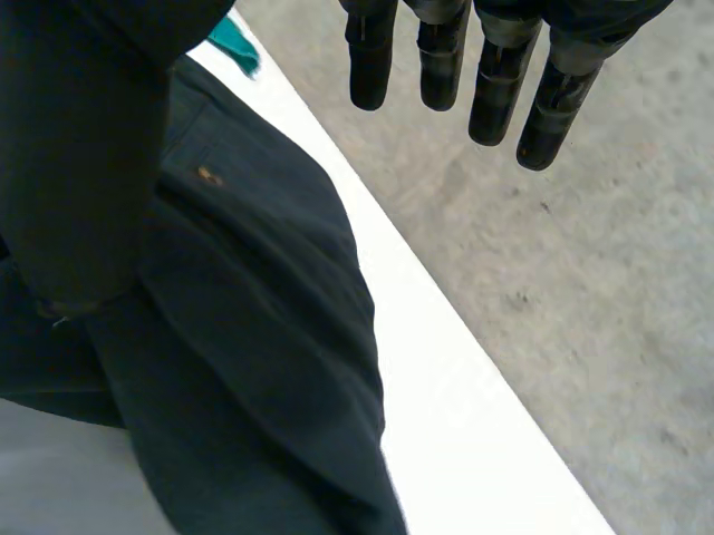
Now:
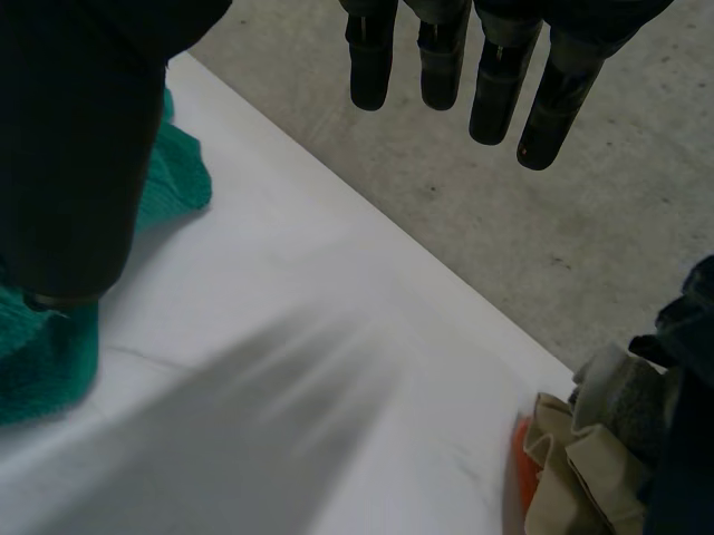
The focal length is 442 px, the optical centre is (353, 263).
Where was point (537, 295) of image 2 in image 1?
[630, 473]
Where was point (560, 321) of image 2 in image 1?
[657, 518]
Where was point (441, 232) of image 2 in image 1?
[522, 354]
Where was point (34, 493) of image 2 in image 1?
out of view
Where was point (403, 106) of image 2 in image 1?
[513, 197]
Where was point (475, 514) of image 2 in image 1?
out of view
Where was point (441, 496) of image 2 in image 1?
out of view
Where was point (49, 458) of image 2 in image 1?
out of view
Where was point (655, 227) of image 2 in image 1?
out of view
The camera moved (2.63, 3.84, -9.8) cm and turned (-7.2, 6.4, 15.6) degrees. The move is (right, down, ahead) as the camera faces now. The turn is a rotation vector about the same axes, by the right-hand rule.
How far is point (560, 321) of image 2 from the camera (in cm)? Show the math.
In image 1: (657, 518)
Lens distortion: small
With the camera's turn undone = (657, 518) rotated by (7.2, -6.4, -15.6) degrees = (620, 362)
Disparity in x = 620 - 560 = 60 px
Pixels from centre = 620 - 353 = 267 px
Depth = (focal length * move right - pixels from centre * move ahead) / disparity = (442 * 2.63 - 267 * (-9.8)) / 60 = (1162.46 - (-2616.6)) / 60 = 3779.06 / 60 = 63.0 cm
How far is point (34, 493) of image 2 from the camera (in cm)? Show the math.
In image 1: out of view, so can't triangulate
Estimated depth ~ 14.7 cm
